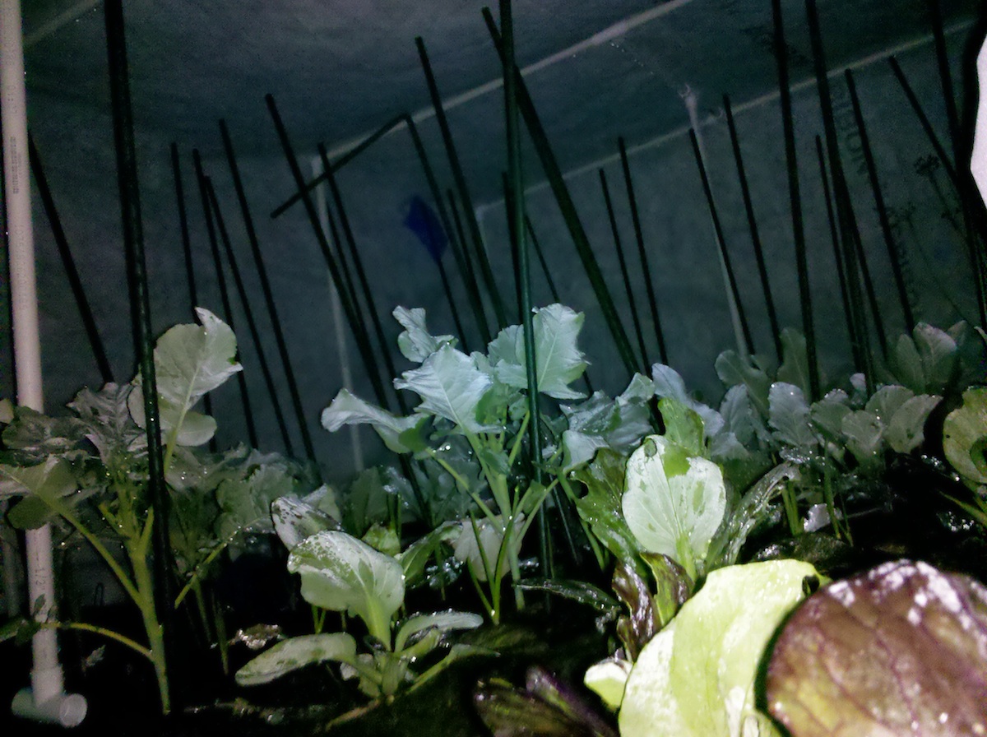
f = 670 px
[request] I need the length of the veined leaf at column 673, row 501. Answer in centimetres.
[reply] 8.4
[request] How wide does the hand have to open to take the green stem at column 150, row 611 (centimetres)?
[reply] 1.1
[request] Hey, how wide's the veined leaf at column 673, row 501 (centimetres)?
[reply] 5.9
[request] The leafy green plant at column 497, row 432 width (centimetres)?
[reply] 22.3
